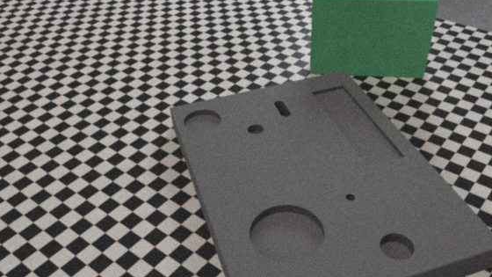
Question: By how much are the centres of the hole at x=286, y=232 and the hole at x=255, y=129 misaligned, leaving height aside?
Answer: 9 cm

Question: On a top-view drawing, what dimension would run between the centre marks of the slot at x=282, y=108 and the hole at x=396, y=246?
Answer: 14 cm

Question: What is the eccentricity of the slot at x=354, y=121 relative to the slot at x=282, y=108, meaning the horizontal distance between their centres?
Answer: 5 cm

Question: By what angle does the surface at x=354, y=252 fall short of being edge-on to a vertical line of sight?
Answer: 90 degrees

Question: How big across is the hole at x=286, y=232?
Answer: 4 cm

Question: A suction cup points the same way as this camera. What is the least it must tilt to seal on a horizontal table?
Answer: 51 degrees

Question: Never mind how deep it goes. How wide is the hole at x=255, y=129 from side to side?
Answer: 1 cm

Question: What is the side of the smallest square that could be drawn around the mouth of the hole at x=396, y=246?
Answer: 2 cm

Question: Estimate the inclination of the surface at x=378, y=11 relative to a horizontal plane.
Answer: 90 degrees

